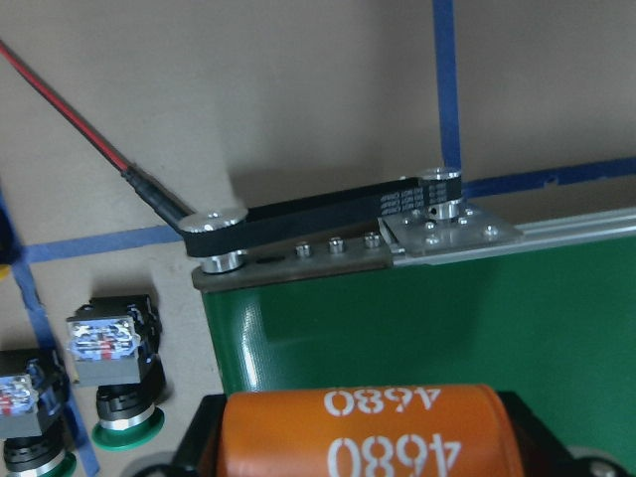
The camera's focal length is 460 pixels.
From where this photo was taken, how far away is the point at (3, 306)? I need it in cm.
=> Close to 25.8 cm.
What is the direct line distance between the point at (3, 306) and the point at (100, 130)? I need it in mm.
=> About 118 mm.
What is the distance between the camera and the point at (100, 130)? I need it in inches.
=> The depth is 9.1 in.
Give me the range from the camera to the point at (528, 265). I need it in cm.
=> 18.7 cm from the camera.
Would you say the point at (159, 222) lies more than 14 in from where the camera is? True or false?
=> False
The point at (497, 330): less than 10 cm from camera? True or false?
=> False
